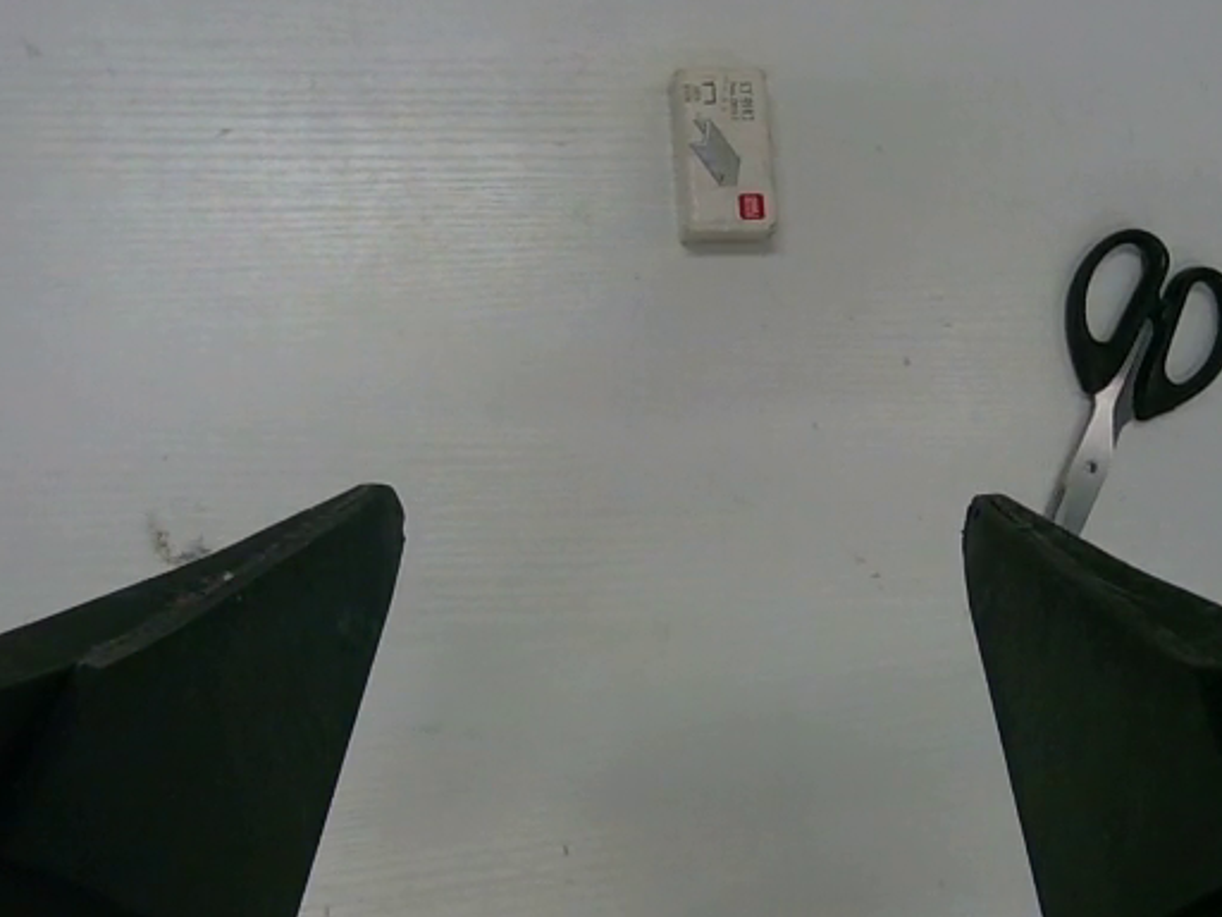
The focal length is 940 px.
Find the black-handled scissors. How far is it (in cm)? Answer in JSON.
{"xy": [1120, 368], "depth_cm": 32.8}
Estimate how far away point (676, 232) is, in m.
0.308
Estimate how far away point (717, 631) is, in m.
0.302
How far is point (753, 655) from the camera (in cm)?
30.4
